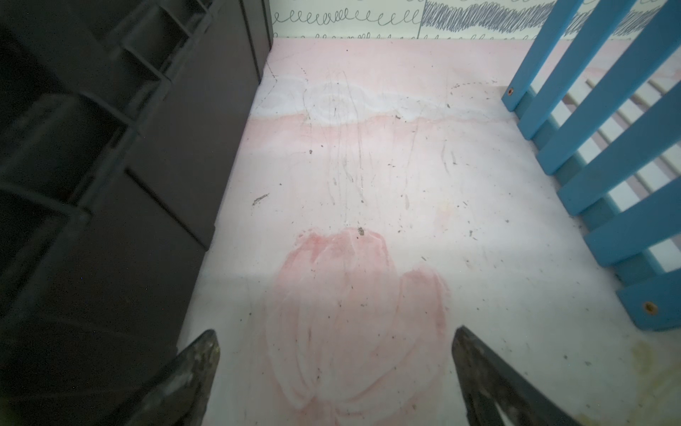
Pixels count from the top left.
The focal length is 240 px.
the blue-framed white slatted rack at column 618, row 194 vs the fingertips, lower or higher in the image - higher
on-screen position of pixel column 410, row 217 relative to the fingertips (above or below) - above
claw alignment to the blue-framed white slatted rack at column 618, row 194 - 18.5 centimetres to the right; 2.5 centimetres up
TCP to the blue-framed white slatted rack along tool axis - 8.1 centimetres
